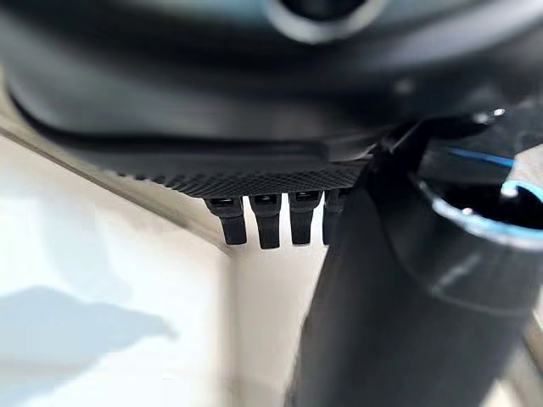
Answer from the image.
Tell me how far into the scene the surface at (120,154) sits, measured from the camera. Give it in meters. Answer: Its depth is about 0.061 meters.
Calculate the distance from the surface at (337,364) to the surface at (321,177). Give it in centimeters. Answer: Estimated: 5.2 centimeters.
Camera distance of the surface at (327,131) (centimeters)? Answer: I'd estimate 5.4 centimeters.
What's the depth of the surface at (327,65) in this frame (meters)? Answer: 0.043 meters, roughly.
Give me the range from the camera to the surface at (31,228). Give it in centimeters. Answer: About 21.0 centimeters.
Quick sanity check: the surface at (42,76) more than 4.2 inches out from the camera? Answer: no
